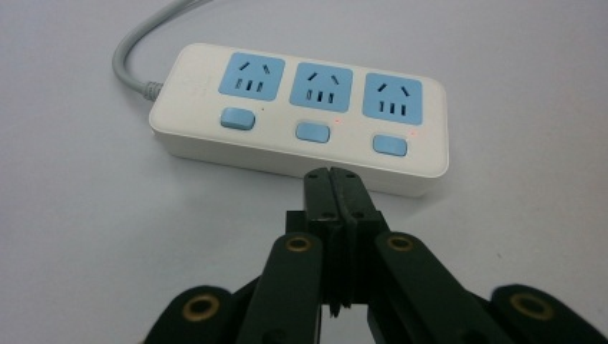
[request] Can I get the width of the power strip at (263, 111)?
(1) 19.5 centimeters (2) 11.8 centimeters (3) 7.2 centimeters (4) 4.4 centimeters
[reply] 3
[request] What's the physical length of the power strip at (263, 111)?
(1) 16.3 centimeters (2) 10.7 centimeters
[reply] 1
